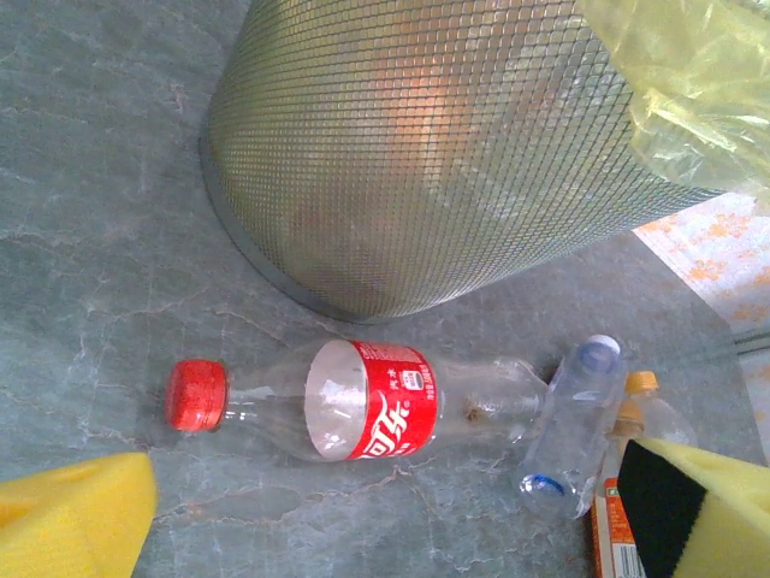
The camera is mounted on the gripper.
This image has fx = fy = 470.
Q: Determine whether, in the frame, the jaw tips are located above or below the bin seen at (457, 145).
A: below
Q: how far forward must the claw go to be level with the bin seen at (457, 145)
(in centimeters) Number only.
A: 10.8
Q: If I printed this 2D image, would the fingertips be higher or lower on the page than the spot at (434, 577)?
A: higher
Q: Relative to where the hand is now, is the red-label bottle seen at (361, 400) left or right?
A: left
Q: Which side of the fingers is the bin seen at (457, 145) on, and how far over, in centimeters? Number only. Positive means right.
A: +2.6
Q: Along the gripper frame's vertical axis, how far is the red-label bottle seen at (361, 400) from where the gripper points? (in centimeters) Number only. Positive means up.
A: -7.2
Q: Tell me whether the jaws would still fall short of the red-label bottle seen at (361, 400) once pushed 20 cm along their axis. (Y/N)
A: N
